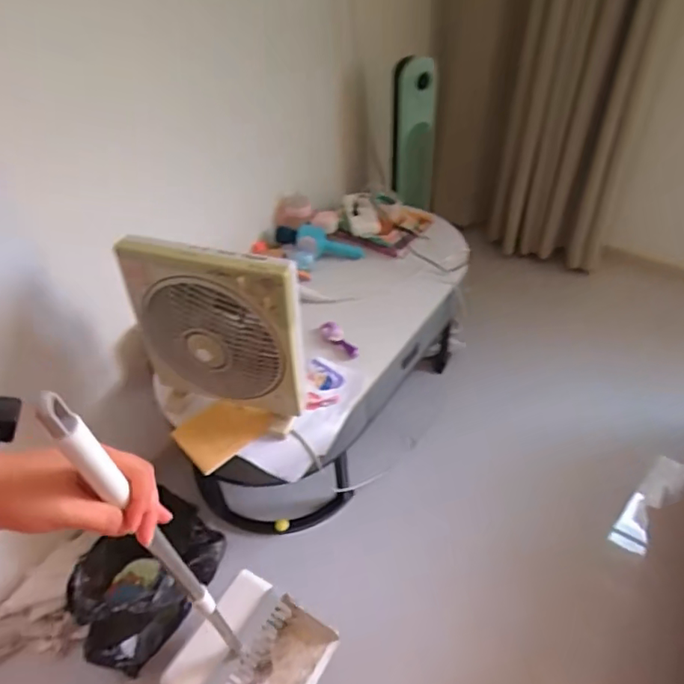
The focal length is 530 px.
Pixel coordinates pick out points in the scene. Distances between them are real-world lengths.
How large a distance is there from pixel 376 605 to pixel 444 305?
3.482 ft

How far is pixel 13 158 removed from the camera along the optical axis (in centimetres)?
82.8

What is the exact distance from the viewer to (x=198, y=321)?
0.923 meters

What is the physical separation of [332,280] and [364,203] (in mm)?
271

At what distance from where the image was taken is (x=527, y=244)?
217.7 centimetres

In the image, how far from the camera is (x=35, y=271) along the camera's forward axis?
1014 mm

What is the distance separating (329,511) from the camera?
1.363m

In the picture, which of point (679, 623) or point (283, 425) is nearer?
point (283, 425)

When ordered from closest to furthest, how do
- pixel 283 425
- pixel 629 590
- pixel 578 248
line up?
1. pixel 283 425
2. pixel 629 590
3. pixel 578 248

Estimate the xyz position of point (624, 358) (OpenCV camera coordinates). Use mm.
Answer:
(1203, 69, 2271)

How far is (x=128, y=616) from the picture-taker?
101.5 centimetres

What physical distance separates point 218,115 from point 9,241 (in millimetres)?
431

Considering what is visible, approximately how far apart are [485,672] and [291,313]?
5.024 feet

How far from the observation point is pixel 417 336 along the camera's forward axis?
4.290 feet

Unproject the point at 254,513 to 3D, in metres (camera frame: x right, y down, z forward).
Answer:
(-0.219, 0.431, 1.339)

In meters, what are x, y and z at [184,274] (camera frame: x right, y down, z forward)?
(-0.255, -0.110, 0.864)

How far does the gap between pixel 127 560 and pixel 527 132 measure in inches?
79.11

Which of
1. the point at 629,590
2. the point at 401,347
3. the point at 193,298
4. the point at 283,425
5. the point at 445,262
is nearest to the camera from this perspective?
the point at 193,298

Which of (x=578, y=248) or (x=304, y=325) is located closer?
(x=304, y=325)

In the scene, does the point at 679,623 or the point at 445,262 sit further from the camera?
the point at 679,623

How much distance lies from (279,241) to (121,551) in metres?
0.877

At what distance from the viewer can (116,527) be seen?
1.322 feet

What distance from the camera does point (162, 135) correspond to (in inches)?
41.13
